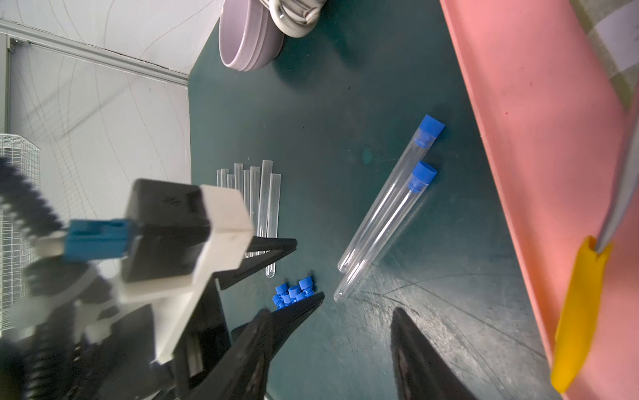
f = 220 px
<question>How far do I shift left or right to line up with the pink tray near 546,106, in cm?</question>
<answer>12.4 to the right</answer>
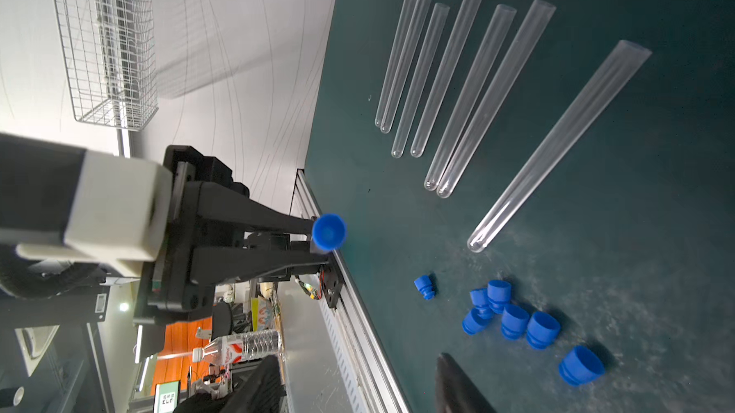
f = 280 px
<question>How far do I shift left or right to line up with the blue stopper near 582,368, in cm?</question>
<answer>12.8 to the right</answer>
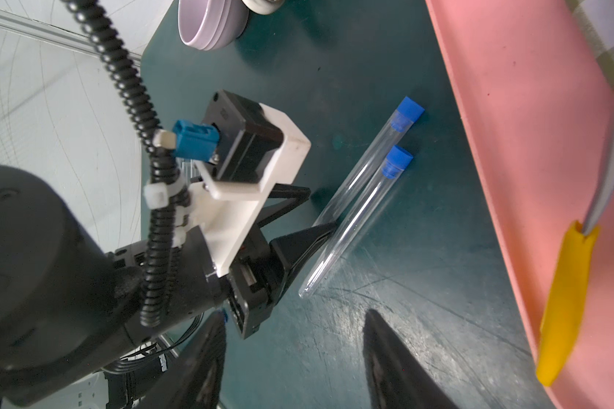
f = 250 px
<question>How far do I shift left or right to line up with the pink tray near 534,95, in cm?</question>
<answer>13.1 to the right</answer>
